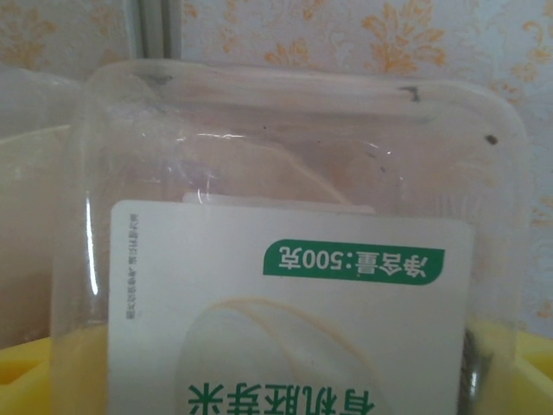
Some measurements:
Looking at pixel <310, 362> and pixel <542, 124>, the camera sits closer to pixel <310, 362>.
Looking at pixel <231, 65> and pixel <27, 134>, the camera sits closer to pixel <27, 134>.
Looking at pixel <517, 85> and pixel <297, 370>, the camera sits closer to pixel <297, 370>.
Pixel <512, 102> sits 20.8 centimeters from the camera.
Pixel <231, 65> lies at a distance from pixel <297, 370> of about 29.1 centimeters.
